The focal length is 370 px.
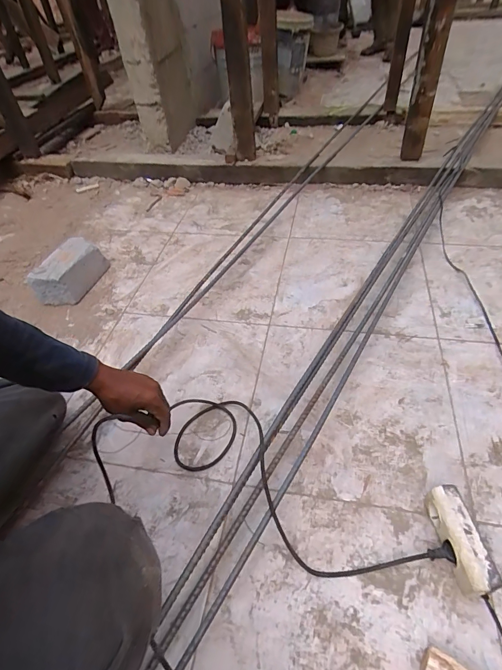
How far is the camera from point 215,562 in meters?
0.563

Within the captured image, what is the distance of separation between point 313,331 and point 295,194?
74.4cm

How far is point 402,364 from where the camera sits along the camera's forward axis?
828 mm

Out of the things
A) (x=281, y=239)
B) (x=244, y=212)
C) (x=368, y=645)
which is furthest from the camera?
(x=244, y=212)

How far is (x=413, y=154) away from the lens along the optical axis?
54.67 inches

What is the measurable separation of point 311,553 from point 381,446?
22.9 centimetres

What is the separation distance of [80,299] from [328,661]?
98.8cm

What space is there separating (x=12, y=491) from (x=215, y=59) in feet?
7.702

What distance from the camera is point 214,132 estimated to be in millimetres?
2073

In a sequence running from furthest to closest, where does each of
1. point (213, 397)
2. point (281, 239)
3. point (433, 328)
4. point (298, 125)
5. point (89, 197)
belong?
point (298, 125) → point (89, 197) → point (281, 239) → point (433, 328) → point (213, 397)

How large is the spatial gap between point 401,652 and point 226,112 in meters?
1.943

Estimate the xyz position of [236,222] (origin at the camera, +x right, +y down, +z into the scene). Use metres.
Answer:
(-0.050, -0.399, 1.317)

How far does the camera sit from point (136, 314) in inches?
40.17

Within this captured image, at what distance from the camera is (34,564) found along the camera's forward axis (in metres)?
0.263

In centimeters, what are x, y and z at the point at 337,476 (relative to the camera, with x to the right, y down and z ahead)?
(15.5, 25.2, 66.7)

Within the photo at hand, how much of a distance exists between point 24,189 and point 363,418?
1.727 meters

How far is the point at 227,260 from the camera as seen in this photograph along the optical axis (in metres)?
1.164

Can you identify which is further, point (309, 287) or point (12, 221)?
point (12, 221)

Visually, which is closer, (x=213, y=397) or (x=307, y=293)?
(x=213, y=397)

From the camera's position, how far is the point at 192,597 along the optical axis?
21.12 inches

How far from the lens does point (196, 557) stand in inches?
21.84

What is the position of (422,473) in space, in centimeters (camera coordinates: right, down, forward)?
(30.5, 24.5, 65.9)

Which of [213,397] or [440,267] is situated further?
[440,267]
